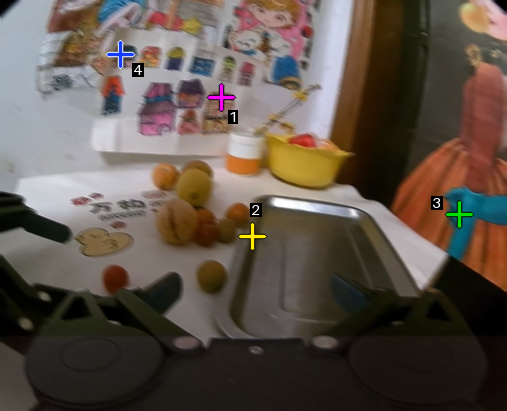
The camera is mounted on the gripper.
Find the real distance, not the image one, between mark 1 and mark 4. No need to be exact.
Roughly 251 mm in a straight line.
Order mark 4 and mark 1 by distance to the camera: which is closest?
Going with mark 4.
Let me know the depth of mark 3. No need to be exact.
Close to 523 mm.
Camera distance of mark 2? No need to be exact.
Close to 284 mm.
